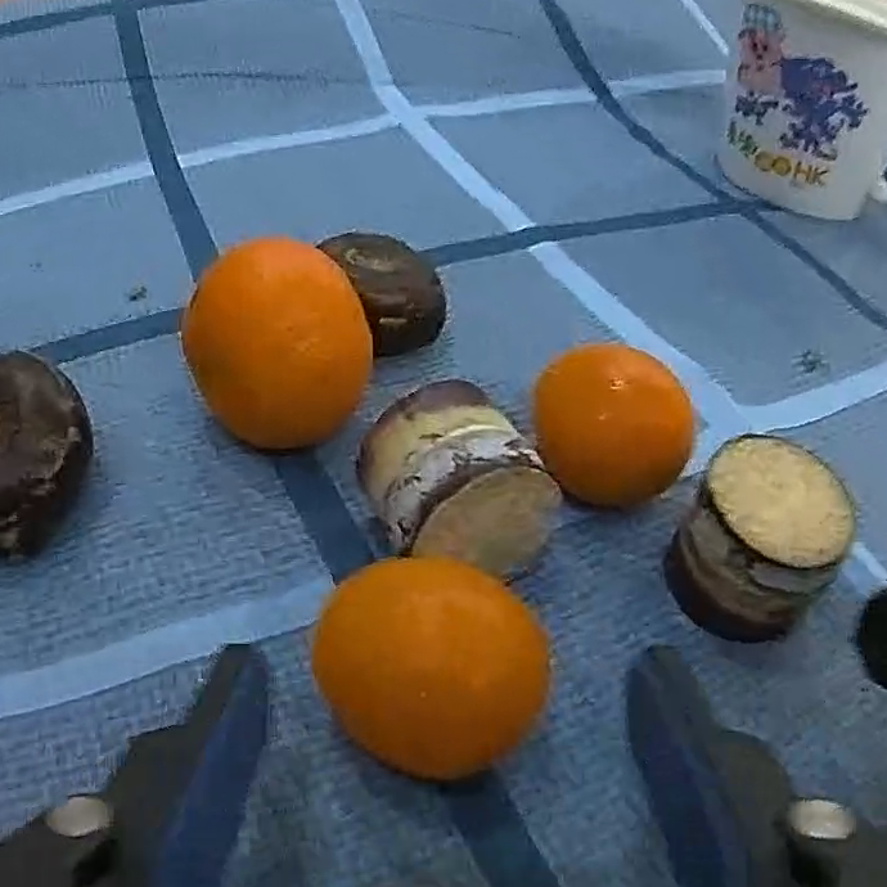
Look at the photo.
**Suppose the photo fades out column by column, beginning on the right. Is the white printed mug gone before the middle of the picture?
A) no
B) yes**
B)

**From the camera's view, is it untrue that the round orange fruit located at (274, 336) is not to the left of the cut stub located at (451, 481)?
A) yes
B) no**
A)

**If tape were laid horizontally from the left edge of the picture, which would it reach using less tape, the cut stub or the round orange fruit located at (274, 336)?
A) the cut stub
B) the round orange fruit**
B)

**Sweeping a ruler's edge bottom-to-top across the picture, which object does it meet first, the cut stub or the round orange fruit located at (274, 336)?
A) the cut stub
B) the round orange fruit**
A)

**If the hand sits mid-frame, which side of it, left or right, has more room to spare because of the white printed mug?
A) left
B) right**
A)

**If the photo were flipped upside down, which of the white printed mug or the round orange fruit located at (274, 336) would end up nearer the bottom edge?
A) the white printed mug
B) the round orange fruit**
A)

